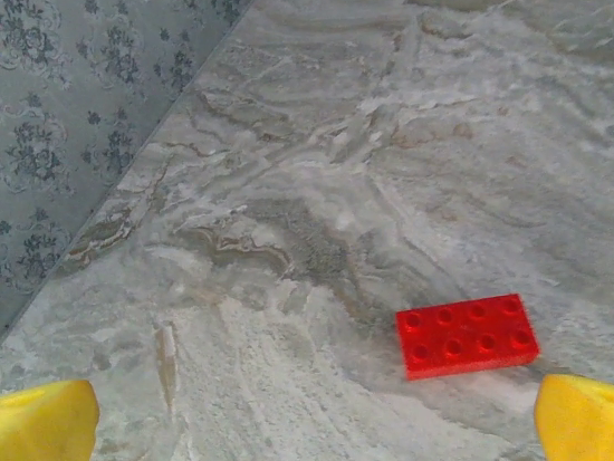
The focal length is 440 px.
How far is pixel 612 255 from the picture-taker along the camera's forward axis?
24.5 centimetres

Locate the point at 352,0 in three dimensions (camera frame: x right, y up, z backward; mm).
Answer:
(44, 222, -424)

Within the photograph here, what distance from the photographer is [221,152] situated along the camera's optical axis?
0.342 meters

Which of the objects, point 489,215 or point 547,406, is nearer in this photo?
point 547,406

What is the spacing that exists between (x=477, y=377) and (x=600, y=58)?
0.266 m

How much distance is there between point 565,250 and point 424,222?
81mm

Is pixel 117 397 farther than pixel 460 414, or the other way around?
pixel 117 397

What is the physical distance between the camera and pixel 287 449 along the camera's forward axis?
22.0 cm

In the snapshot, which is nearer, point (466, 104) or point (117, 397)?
point (117, 397)

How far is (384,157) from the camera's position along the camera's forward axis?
0.311 meters

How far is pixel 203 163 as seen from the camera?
0.339 meters

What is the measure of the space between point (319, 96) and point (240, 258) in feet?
0.509

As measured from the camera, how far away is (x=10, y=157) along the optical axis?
12.00 inches

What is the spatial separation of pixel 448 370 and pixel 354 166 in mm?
155

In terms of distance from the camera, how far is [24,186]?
0.319 m

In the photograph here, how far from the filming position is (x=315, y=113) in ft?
1.141

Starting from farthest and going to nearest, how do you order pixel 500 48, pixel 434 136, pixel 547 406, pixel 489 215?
pixel 500 48 → pixel 434 136 → pixel 489 215 → pixel 547 406

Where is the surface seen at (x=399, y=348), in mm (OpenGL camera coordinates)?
(50, -64, -237)

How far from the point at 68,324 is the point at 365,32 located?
334 mm

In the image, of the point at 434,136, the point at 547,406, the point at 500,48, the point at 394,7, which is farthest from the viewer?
the point at 394,7

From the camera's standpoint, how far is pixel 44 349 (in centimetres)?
27.5

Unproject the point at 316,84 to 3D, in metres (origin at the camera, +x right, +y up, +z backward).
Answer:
(0.008, 0.121, -0.366)

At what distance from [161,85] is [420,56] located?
24.7cm
